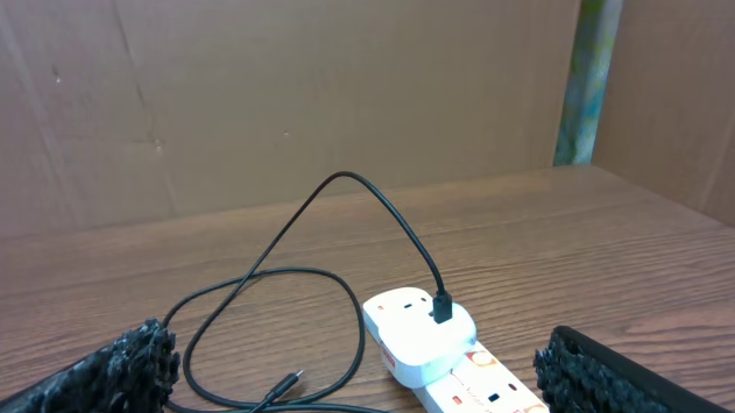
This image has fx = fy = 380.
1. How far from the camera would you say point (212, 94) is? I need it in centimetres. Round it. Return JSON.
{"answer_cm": 54}
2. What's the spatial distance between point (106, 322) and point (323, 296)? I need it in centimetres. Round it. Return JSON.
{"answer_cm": 22}
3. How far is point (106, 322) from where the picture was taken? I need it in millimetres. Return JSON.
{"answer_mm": 382}
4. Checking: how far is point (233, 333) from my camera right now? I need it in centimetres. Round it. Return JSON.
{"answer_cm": 36}
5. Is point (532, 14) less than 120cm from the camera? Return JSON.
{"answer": true}
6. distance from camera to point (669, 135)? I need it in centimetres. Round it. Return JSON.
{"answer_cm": 53}
